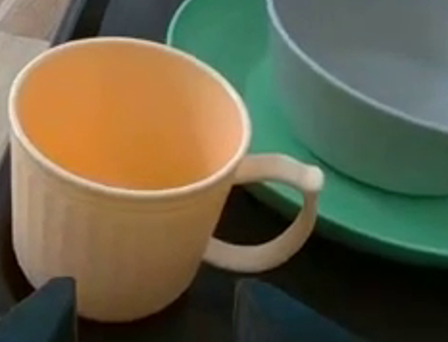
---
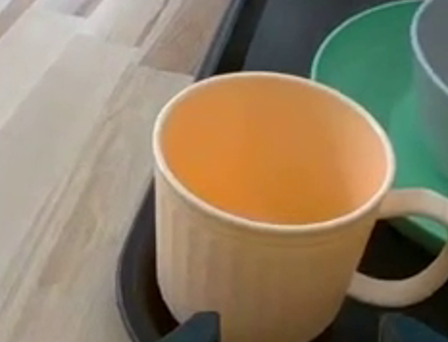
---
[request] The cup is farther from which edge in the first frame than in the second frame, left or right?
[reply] Right
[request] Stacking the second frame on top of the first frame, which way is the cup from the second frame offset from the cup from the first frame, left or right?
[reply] Right
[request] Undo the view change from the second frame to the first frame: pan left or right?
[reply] Left
